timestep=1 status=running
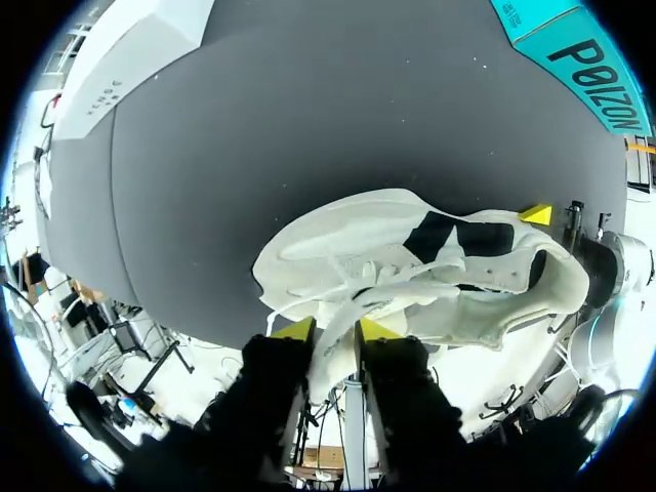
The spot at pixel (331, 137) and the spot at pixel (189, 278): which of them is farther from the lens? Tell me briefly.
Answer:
I think the spot at pixel (189, 278).
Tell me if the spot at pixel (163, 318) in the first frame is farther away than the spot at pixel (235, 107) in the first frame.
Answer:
yes
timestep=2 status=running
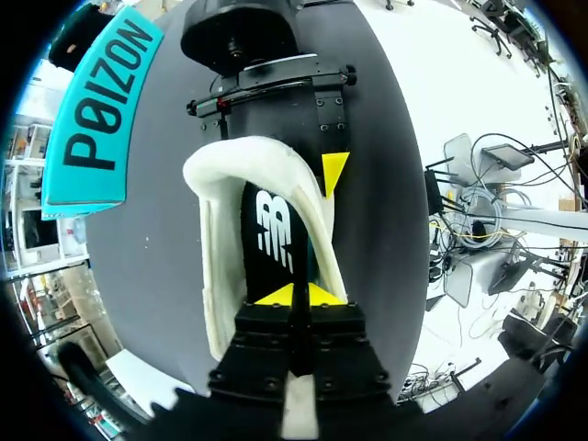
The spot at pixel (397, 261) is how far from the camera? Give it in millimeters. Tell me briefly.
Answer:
That's 171 mm.
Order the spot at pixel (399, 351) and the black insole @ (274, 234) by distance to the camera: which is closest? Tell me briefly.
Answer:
The closer one is the black insole @ (274, 234).
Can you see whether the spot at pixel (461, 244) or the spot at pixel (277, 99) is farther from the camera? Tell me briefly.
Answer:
The spot at pixel (461, 244) is further away.
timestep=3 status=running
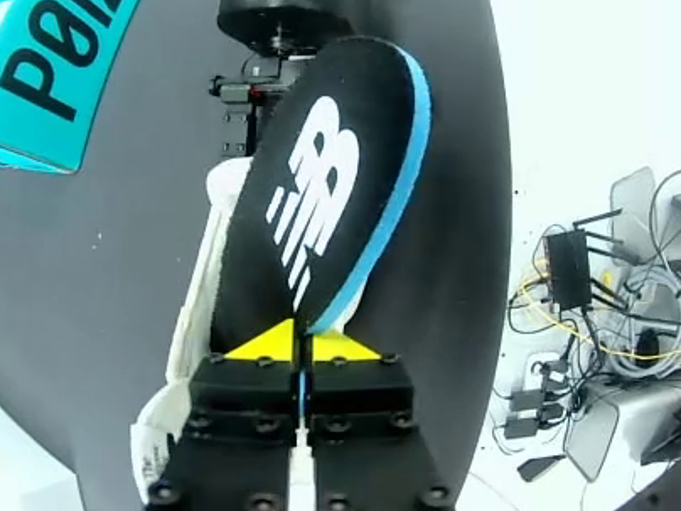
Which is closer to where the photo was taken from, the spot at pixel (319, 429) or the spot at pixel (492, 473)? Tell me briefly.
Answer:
The spot at pixel (319, 429) is closest.
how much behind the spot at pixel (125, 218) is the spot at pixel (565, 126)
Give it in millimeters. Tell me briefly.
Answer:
Around 592 mm deeper.
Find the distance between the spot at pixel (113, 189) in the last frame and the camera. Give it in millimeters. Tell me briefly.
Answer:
Its depth is about 288 mm.
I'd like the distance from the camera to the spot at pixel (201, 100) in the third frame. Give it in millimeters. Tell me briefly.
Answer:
276 mm.
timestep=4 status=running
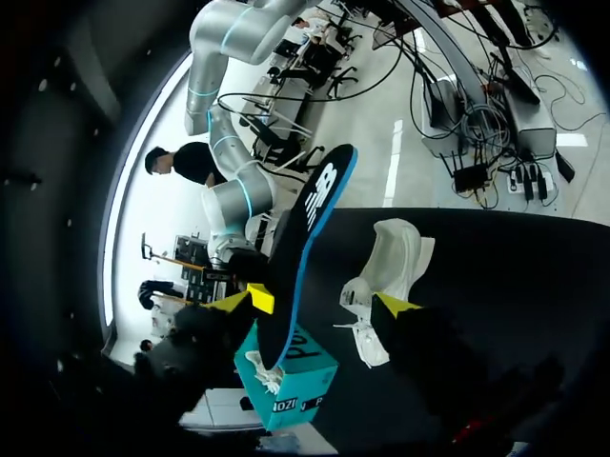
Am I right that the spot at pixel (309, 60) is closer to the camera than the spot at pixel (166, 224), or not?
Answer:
yes
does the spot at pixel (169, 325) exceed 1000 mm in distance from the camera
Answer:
yes
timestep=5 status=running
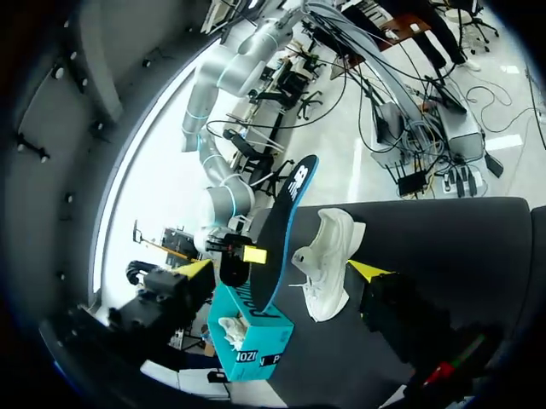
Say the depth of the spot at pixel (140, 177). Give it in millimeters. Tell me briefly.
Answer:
Roughly 2646 mm.
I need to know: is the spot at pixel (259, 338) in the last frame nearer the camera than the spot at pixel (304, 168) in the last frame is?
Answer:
no
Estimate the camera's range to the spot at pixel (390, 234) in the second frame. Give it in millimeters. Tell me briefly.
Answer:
It's about 171 mm away.
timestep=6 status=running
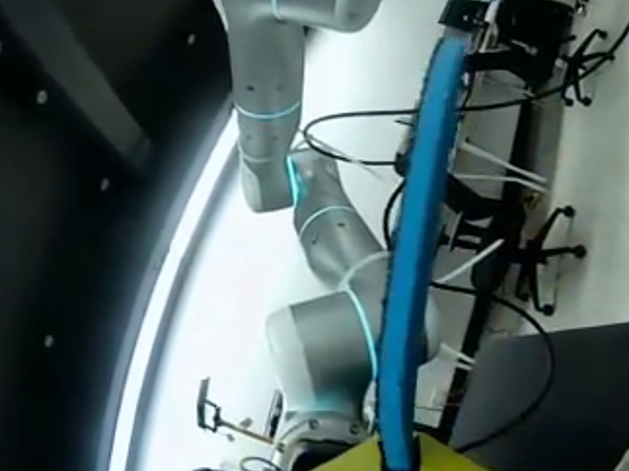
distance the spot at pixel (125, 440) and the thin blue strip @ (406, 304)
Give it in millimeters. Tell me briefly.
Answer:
Roughly 3821 mm in a straight line.
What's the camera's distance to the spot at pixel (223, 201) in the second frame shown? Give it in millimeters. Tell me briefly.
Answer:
Somewhere near 108 mm.
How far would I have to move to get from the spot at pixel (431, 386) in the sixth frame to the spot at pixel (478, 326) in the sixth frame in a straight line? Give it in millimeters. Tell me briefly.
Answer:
Just about 640 mm.
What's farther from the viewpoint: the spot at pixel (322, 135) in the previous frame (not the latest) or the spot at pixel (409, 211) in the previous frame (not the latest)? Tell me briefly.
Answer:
The spot at pixel (322, 135) in the previous frame (not the latest) is the farther one.
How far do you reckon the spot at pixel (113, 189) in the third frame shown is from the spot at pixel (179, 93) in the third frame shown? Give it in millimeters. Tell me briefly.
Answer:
Best guess: 114 mm.
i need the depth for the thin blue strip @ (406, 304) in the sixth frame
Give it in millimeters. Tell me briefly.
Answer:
Looks like 86 mm.
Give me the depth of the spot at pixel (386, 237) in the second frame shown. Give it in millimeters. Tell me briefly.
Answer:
About 171 mm from the camera.
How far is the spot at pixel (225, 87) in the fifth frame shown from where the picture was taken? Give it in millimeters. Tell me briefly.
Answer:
414 mm, roughly.
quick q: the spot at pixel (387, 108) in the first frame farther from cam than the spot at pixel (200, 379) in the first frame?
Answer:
no
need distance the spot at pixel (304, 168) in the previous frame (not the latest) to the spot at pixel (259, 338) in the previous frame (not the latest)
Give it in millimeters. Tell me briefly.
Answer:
Just about 474 mm.
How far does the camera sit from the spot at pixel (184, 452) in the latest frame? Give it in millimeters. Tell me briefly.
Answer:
3196 mm, roughly.
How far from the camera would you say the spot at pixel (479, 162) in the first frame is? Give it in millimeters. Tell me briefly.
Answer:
About 166 mm.
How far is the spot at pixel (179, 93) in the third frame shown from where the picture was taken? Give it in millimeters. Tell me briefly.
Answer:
281 mm.
